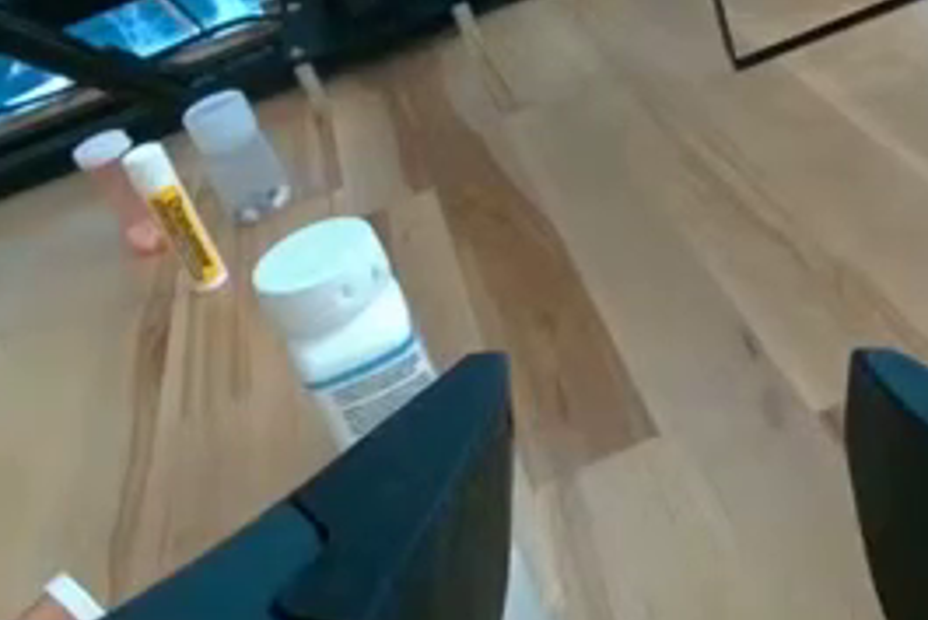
Depth of the white cap located at (x=323, y=271) from the viewer?
Around 33.6 centimeters.
Can you estimate how wide the white cap located at (x=323, y=271) actually is?
Probably around 3.9 centimeters.
